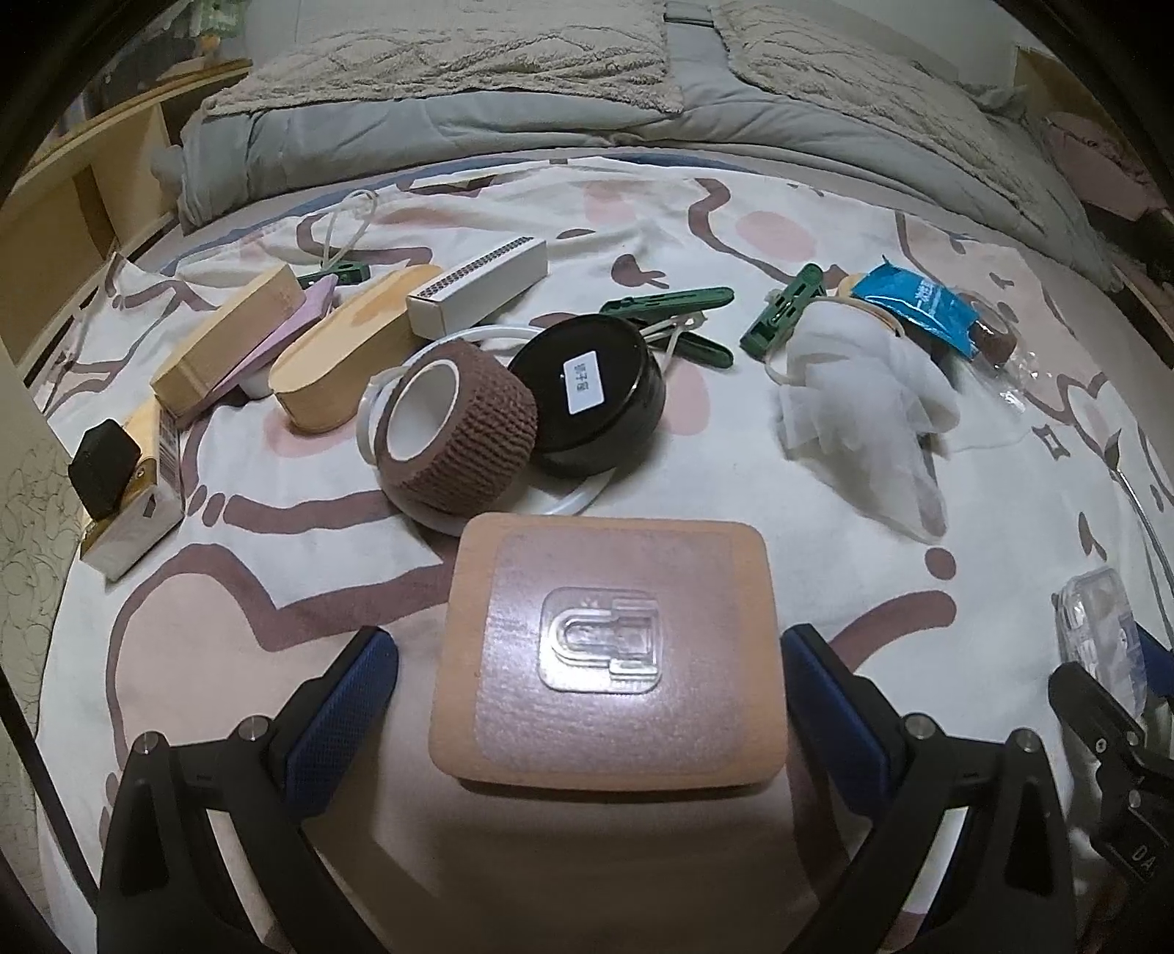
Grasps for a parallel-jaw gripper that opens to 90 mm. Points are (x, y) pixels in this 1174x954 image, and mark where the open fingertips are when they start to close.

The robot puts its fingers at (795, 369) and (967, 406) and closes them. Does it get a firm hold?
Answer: No

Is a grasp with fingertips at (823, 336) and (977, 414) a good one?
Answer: No

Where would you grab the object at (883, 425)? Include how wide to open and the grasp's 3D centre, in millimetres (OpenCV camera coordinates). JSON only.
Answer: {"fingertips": [[751, 371], [948, 465]], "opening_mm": 78, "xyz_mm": [91, -29, 128]}

